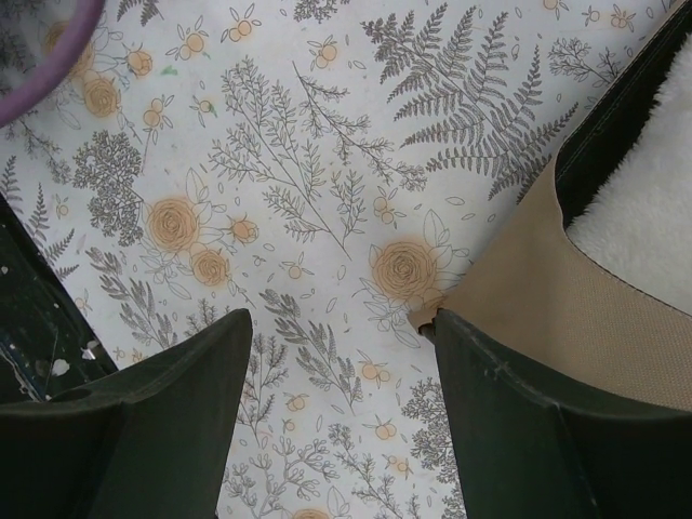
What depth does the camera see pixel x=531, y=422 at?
7.3 centimetres
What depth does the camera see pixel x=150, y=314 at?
32.5 centimetres
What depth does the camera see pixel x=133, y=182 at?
31.2 centimetres
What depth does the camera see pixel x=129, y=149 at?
30.9 centimetres
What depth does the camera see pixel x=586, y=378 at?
15.3 centimetres
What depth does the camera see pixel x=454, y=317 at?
13.5 centimetres
